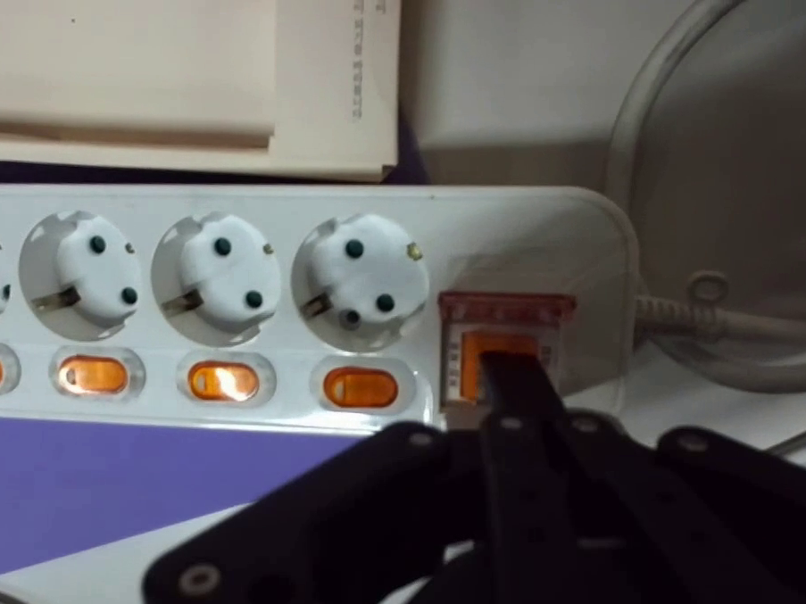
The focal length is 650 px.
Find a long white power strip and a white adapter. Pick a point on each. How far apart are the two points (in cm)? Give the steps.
Long white power strip: pixel (91, 284), depth ≈ 21.3 cm
White adapter: pixel (369, 282), depth ≈ 20.0 cm
Offset in the image plane ≈ 9.1 cm
Depth offset = 21.3 − 20.0 = 1.3 cm
Distance = √(offset in the image plane² + depth offset²) = √(9.1² + 1.3²) = 9.2 cm
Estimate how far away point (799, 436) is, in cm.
21.5
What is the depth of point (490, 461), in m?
0.110
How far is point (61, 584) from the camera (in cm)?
26.5
